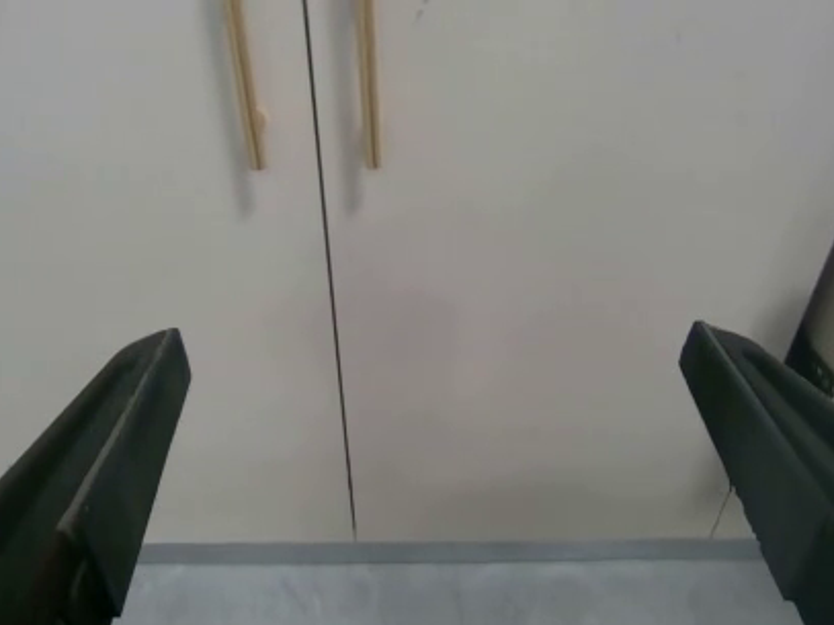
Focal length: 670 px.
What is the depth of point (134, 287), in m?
0.550
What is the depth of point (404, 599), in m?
0.807
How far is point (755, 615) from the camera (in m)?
0.790
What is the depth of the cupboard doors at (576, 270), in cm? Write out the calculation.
Physical span ≈ 40.1 cm
Opposite edges: (335, 270), (818, 270)
Span in the image = 818 − 335 = 483 px
Depth = focal length × physical span / span in the image = 670 × 40.1 / 483 = 55.6 cm
